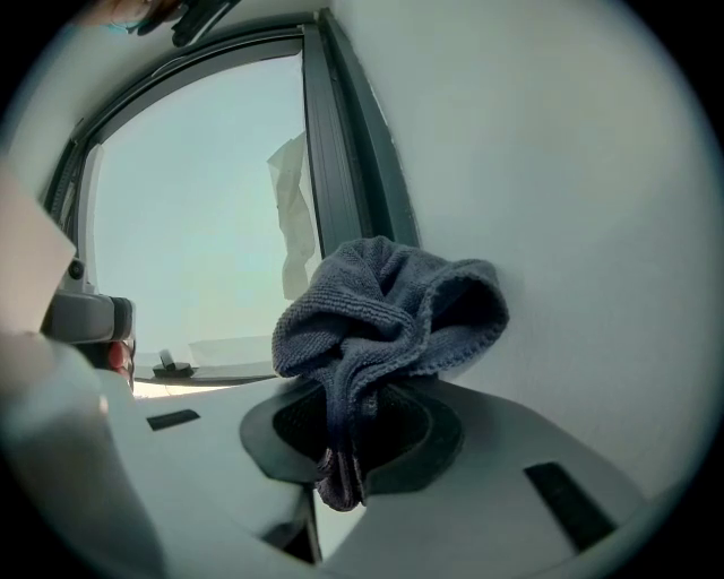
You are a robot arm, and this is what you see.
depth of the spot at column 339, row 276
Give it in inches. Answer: Approx. 3.5 in.
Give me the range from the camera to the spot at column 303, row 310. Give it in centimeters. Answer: Approx. 8.1 cm.
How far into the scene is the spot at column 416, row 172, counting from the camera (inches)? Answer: Approx. 3.8 in.
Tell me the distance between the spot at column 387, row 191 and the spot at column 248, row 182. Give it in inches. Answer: Approx. 11.8 in.
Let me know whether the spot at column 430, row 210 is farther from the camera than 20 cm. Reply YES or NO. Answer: NO.
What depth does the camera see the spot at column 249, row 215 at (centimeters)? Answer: Approx. 26.4 cm.
